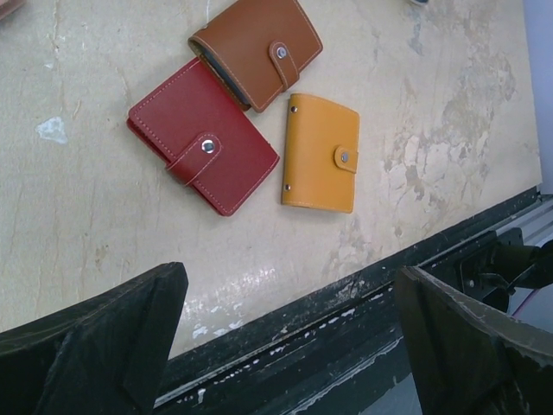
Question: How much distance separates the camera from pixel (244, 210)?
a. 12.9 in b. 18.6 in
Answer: a

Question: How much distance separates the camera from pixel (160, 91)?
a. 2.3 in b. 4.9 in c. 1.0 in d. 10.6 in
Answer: d

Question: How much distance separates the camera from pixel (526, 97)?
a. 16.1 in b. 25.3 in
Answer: b

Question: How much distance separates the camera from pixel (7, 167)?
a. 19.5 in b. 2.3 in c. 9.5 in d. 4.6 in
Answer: c

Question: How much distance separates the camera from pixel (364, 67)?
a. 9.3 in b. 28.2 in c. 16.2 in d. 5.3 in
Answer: c

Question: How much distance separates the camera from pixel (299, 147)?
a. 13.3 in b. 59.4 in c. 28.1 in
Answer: a

